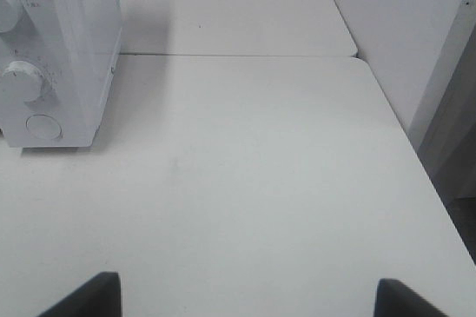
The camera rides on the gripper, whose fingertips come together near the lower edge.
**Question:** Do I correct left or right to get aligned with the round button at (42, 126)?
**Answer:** Left

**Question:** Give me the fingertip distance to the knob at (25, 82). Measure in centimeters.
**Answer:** Approx. 40.0 cm

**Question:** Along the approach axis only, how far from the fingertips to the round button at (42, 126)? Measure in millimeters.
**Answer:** Approx. 379 mm

